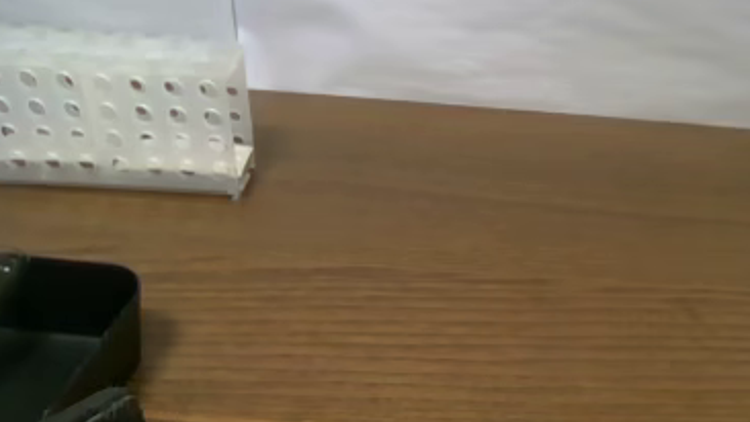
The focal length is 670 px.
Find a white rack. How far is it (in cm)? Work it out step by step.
Pixel: (85, 109)
Endpoints: (86, 185), (95, 36)
Apparent size = sqrt((95 - 86)^2 + (185 - 36)^2) = 149 px
Physical size: about 10.0 cm
Depth = focal length * physical size / apparent size = 670 * 10.0 / 149 = 45.0 cm
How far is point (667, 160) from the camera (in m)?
0.567
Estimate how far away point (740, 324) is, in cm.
39.2
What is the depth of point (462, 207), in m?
0.476
